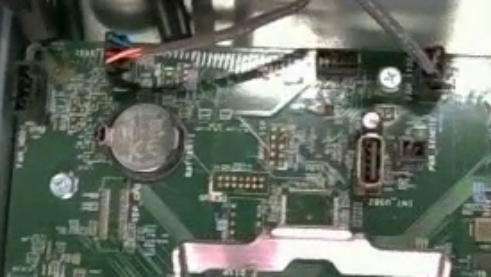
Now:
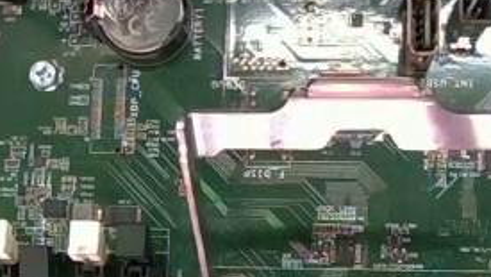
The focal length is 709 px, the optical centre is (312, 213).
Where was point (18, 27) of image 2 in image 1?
[42, 144]
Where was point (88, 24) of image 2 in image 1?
[100, 146]
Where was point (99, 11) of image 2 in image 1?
[109, 137]
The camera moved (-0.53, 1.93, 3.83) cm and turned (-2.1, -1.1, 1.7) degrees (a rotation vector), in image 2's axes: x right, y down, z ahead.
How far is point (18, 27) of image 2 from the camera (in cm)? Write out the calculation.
Match in image 1: (42, 144)
Lens distortion: small
With the camera's turn undone = (42, 144) rotated by (2.1, 1.1, -1.7) degrees = (54, 126)
Parallax in y = 126 − 27 = 99 px
Pixels from centre = 126 − 213 = -87 px
Depth = (focal length × move down − pixels from centre × move ahead) ÷ parallax = (709 × 1.93 − (-87) × 3.83) ÷ 99 = (1368.37 − (-333.21)) ÷ 99 = 1701.58 ÷ 99 = 17.2 cm
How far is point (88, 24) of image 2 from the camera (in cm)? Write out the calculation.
Match in image 1: (100, 146)
Lens distortion: small
With the camera's turn undone = (100, 146) rotated by (2.1, 1.1, -1.7) degrees = (112, 126)
Parallax in y = 126 − 24 = 102 px
Pixels from centre = 126 − 213 = -87 px
Depth = (focal length × move down − pixels from centre × move ahead) ÷ parallax = (709 × 1.93 − (-87) × 3.83) ÷ 102 = (1368.37 − (-333.21)) ÷ 102 = 1701.58 ÷ 102 = 16.7 cm
